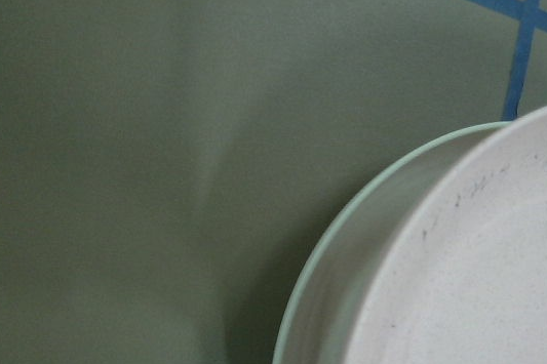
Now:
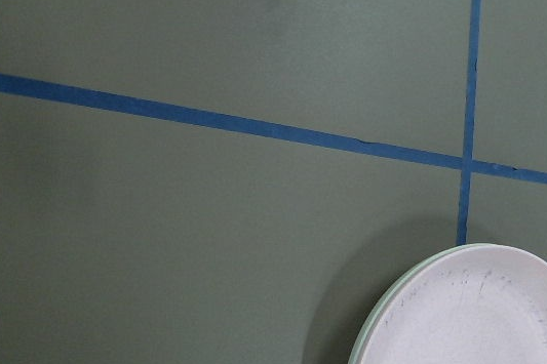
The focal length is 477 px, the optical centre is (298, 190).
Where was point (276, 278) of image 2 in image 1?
[192, 135]
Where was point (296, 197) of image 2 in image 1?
[239, 6]
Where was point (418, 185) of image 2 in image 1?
[448, 29]
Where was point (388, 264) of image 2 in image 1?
[385, 146]
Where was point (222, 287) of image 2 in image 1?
[91, 133]
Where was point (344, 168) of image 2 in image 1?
out of view
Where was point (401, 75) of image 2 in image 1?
out of view
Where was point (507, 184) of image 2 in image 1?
out of view
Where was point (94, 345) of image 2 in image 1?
out of view
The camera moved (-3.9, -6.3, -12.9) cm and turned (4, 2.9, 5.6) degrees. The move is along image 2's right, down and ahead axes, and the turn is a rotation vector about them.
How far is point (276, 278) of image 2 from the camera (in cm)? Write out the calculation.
Same point in image 1: (192, 135)
Lens distortion: small
Corrected for the turn = (192, 135) rotated by (-4, -2.9, -5.6) degrees = (164, 180)
Parallax in x = 164 − 276 = -112 px
Pixels from centre = 164 − 298 = -134 px
Depth = (focal length × move right − pixels from centre × move ahead) ÷ parallax = (477 × (-3.9) − (-134) × (-12.9)) ÷ (-112) = (-1860.3 − 1728.6) ÷ (-112) = -3588.9 ÷ (-112) = 32.0 cm
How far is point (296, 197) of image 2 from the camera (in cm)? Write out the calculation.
Same point in image 1: (239, 6)
Lens distortion: small
Corrected for the turn = (239, 6) rotated by (-4, -2.9, -5.6) degrees = (200, 50)
Parallax in y = 50 − 197 = -147 px
Pixels from centre = 50 − 190 = -140 px
Depth = (focal length × move down − pixels from centre × move ahead) ÷ parallax = (477 × (-6.3) − (-140) × (-12.9)) ÷ (-147) = (-3005.1 − 1806) ÷ (-147) = -4811.1 ÷ (-147) = 32.7 cm
